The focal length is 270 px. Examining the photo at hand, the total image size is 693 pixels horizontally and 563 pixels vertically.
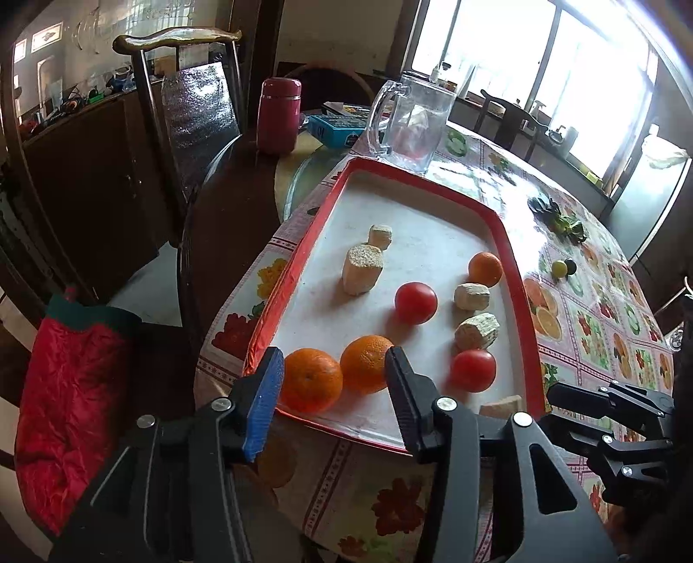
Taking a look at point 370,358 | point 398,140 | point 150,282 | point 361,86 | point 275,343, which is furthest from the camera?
point 361,86

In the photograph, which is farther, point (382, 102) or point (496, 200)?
point (496, 200)

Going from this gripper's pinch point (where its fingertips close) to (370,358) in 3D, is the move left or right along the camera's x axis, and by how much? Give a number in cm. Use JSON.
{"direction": "right", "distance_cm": 2.1}

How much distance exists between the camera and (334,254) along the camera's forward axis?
22.8 centimetres

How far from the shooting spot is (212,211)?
0.29 meters

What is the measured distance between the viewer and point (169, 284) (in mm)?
1017

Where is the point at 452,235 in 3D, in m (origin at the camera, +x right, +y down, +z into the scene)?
(0.139, -0.057, 0.285)

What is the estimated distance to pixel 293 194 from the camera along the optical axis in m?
0.29

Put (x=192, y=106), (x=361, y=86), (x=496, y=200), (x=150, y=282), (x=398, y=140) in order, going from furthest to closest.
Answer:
(x=361, y=86), (x=150, y=282), (x=192, y=106), (x=496, y=200), (x=398, y=140)

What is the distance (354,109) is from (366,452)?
659 millimetres

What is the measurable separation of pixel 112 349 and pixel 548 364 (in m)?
0.57

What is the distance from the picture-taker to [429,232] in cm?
27.8

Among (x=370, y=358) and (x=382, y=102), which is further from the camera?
(x=382, y=102)

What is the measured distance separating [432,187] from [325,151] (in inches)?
7.10

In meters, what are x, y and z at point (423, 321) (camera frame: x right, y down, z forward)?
(0.065, 0.027, 0.185)

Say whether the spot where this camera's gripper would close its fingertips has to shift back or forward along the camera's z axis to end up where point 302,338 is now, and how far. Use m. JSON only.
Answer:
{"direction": "forward", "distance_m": 0.043}

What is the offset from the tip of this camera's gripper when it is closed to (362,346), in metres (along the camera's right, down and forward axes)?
(0.017, 0.000, 0.017)

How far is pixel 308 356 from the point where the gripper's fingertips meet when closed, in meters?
0.01

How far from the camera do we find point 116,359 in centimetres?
30.3

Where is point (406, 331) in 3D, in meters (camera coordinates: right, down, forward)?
(0.055, 0.035, 0.192)

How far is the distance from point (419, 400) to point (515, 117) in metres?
1.72

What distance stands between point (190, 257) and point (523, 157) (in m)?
1.77

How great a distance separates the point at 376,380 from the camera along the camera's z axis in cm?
14.0

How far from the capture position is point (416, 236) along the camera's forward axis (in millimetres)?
270

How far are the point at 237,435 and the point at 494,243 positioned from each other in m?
0.33

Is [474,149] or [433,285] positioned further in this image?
[474,149]

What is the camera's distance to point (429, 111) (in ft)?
0.93
